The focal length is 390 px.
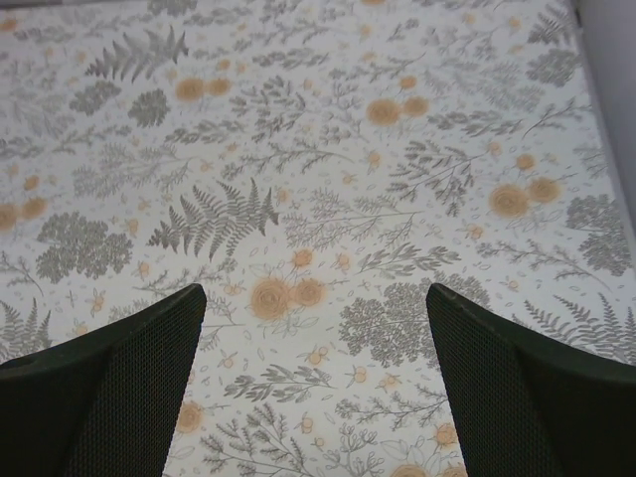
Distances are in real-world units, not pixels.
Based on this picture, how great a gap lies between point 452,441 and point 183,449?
0.255 m

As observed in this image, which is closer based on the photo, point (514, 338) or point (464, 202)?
point (514, 338)

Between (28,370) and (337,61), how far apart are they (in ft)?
1.722

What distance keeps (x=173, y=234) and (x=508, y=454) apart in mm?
429

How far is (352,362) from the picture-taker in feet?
1.268

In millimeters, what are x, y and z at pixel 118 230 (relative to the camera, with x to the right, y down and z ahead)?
(-239, -15, 464)

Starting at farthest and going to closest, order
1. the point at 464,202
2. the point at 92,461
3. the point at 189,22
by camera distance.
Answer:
the point at 189,22 → the point at 464,202 → the point at 92,461

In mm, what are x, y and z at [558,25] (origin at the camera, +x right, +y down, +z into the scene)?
(310, -281, 498)

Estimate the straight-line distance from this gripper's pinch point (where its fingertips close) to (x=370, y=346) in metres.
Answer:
0.260

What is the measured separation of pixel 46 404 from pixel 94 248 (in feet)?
1.483

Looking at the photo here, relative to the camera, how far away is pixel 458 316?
117 mm

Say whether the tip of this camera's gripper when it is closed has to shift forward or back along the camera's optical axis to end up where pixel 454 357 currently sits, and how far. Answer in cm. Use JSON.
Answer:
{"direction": "back", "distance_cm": 2.9}

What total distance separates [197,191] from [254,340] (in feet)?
0.636

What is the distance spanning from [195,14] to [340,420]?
0.585 metres

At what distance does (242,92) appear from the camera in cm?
51.5

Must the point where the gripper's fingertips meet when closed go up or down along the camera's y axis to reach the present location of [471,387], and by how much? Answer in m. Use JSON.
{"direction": "down", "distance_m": 0.021}

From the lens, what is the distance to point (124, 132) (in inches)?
20.19

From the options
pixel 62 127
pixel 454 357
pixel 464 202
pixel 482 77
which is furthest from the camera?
pixel 62 127

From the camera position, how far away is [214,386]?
0.392 meters

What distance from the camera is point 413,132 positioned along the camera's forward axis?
0.467 meters

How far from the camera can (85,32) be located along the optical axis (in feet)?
1.924

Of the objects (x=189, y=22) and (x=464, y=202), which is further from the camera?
(x=189, y=22)

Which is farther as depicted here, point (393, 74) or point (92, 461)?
point (393, 74)

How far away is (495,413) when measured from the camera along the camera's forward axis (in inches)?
3.65

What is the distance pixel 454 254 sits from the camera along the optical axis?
1.351ft

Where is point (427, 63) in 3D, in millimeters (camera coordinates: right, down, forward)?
(141, -232, 500)

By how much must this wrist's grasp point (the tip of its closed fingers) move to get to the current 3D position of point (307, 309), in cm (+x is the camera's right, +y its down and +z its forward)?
(-1.0, 5.1, 26.0)
